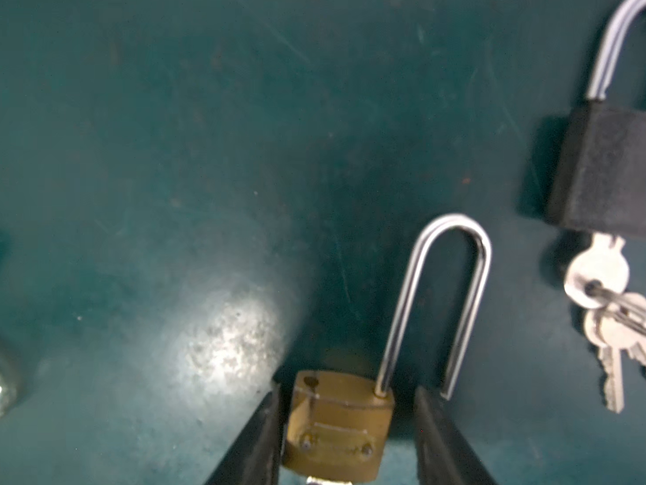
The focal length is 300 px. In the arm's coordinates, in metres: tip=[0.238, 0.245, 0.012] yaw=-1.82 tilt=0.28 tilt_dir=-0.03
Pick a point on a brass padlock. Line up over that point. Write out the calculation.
Brass padlock: at (336, 432)
Going straight down, the gripper lands at: (346, 406)
Gap right in the image: about -0.002 m
Gap up in the image: about 0.000 m
Image right, in the arm's axes = (cos(yaw), sin(yaw)) = (cos(-1.82), sin(-1.82)) = (-0.247, -0.969)
Image up, in the arm's axes = (-sin(yaw), cos(yaw)) = (0.969, -0.247)
Move = gap right * image right + gap up * image up = -0.002 * (-0.247, -0.969) + 0.000 * (0.969, -0.247) = (0.000, 0.002) m
Target = tip + move = (0.238, 0.245) + (0.000, 0.002) = (0.238, 0.247) m
Length of the move = sqrt(0.000^2 + 0.002^2) = 0.002 m
Lined up to begin with (within 0.02 m)? 0.002 < 0.02, so yes
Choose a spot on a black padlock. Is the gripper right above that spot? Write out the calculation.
Black padlock: at (625, 172)
Going straight down, the gripper lands at: (346, 406)
Gap right in the image: about 0.067 m
Gap up in the image: about 0.068 m
Image right, in the arm's axes = (cos(yaw), sin(yaw)) = (cos(-1.82), sin(-1.82)) = (-0.247, -0.969)
Image up, in the arm's axes = (-sin(yaw), cos(yaw)) = (0.969, -0.247)
Move = gap right * image right + gap up * image up = 0.067 * (-0.247, -0.969) + 0.068 * (0.969, -0.247) = (0.049, -0.082) m
Target = tip + move = (0.238, 0.245) + (0.049, -0.082) = (0.287, 0.163) m
Length of the move = sqrt(0.049^2 + (-0.082)^2) = 0.096 m
Lined up (within 0.02 m)? 0.096 >= 0.02, so no
